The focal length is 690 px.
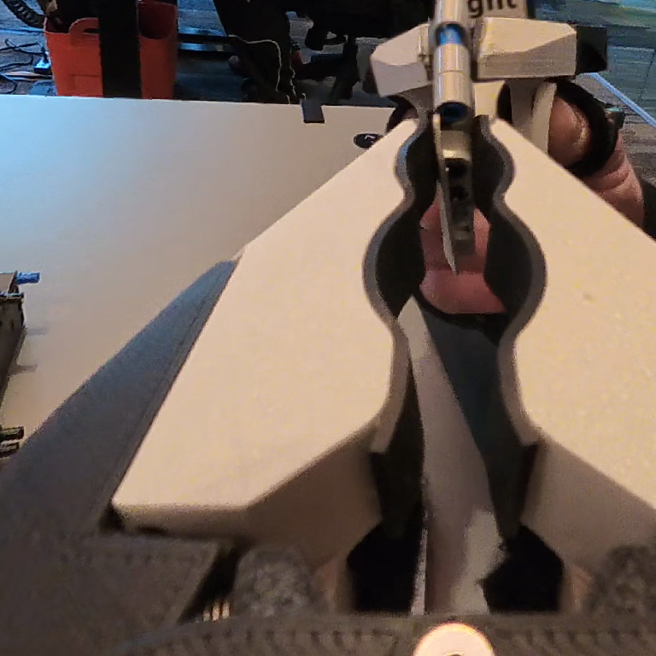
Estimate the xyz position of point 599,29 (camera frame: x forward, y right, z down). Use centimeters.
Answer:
(20.3, 9.0, -9.9)

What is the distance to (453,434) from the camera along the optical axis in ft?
1.101

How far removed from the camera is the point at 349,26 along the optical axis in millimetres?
1952

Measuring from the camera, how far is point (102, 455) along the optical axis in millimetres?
78

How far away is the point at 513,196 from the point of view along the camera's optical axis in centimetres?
10.2

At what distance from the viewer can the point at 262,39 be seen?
1.851 metres

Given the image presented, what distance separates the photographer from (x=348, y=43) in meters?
2.147

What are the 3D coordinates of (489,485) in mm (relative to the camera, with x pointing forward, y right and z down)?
(312, 74, 67)

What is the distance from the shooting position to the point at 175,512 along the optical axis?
72mm

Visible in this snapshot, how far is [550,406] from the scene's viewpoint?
0.241 feet

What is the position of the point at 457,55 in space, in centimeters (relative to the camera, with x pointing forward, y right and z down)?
(12.6, 2.5, -5.4)

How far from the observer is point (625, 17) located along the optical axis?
3.688 metres
